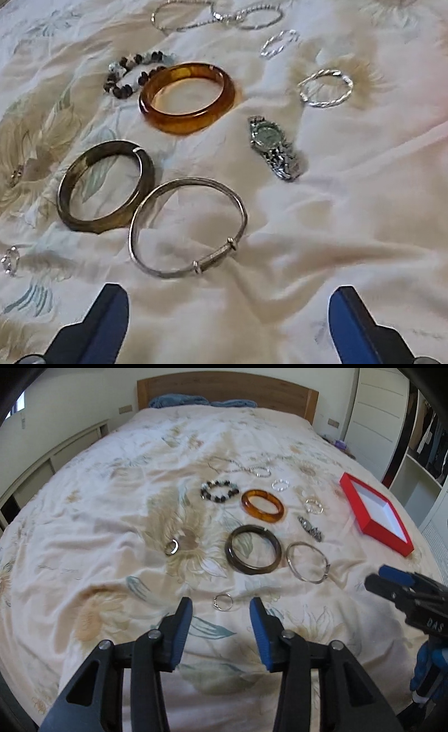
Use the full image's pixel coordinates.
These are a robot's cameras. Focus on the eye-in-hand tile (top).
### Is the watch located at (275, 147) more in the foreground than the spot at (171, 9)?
yes

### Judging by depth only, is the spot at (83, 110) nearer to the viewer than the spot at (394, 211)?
no

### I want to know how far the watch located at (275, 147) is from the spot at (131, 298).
Measured point to point, the watch located at (275, 147) and the spot at (131, 298) are 13.0 centimetres apart.

